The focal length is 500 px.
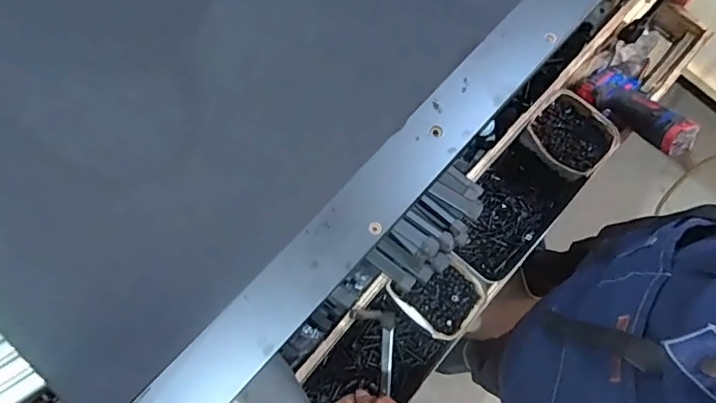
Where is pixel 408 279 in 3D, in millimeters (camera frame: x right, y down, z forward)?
(70, 108, 698)

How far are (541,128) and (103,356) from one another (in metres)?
0.66

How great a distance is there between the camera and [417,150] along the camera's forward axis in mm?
471

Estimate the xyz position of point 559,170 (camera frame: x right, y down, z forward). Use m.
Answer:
(0.313, -0.048, 0.782)

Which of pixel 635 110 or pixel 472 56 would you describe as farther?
pixel 635 110

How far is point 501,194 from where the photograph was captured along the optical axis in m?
0.78

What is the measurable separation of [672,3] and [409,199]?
2.435 ft

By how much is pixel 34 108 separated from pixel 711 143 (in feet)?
5.35

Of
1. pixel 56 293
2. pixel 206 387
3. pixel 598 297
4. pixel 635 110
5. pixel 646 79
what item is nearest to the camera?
pixel 206 387

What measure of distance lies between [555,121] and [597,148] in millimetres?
75

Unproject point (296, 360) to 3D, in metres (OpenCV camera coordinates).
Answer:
(-0.092, 0.238, 0.750)

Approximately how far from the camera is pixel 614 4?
803 mm

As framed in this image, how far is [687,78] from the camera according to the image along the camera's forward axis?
1.36 meters

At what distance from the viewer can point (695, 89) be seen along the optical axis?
1.38 meters

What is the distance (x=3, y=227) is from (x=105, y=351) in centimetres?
15.4

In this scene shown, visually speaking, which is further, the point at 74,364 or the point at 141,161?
the point at 141,161

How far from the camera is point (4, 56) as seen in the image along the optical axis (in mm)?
511

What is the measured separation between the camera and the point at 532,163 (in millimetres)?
781

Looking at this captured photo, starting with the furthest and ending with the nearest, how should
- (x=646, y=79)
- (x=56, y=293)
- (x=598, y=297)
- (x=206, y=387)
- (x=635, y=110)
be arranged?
1. (x=646, y=79)
2. (x=635, y=110)
3. (x=598, y=297)
4. (x=56, y=293)
5. (x=206, y=387)

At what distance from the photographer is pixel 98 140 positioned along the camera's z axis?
541 millimetres

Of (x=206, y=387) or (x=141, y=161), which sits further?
(x=141, y=161)

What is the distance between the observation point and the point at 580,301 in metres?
0.57

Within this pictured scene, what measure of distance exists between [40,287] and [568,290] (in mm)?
585
